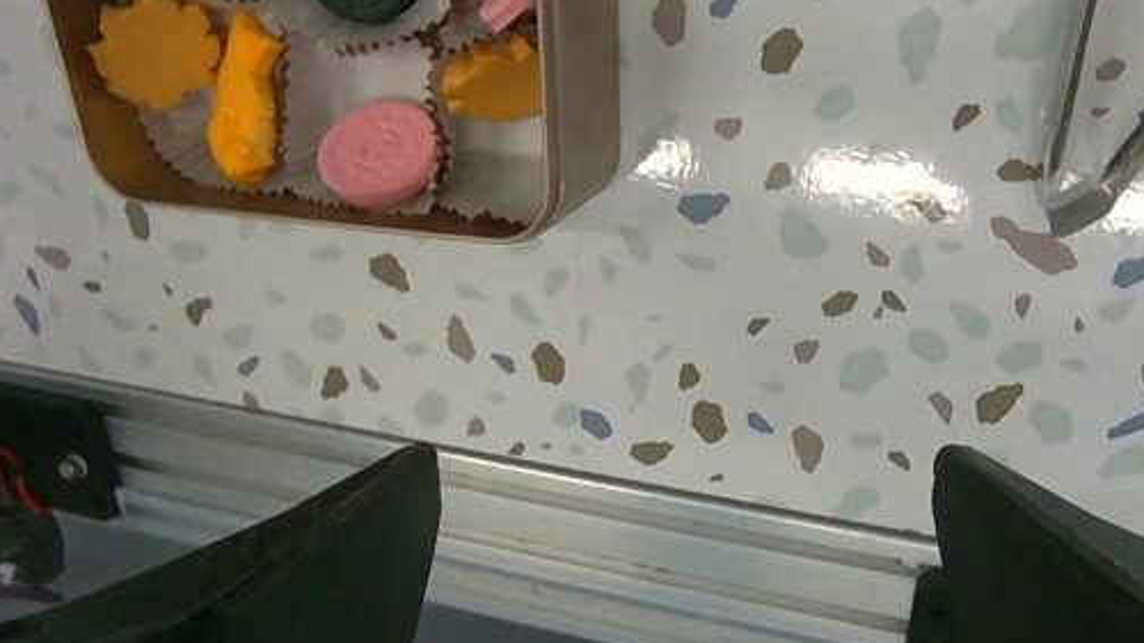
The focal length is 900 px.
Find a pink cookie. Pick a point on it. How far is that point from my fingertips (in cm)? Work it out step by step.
Where the fingertips would meet: at (684, 468), depth: about 14.9 cm
Pink cookie: at (383, 152), depth: about 32.5 cm
Forward = object depth - fingertip depth = 32.5 - 14.9 = 17.6 cm
Right of the fingertips: about -11.1 cm
Down from the fingertips: about -9.3 cm
Straight-line distance = sqrt(forward^2 + right^2 + down^2) = sqrt(17.6^2 + (-11.1)^2 + (-9.3)^2) = 22.8 cm
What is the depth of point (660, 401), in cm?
36.7
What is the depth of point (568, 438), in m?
0.39
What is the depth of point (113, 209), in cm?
40.4
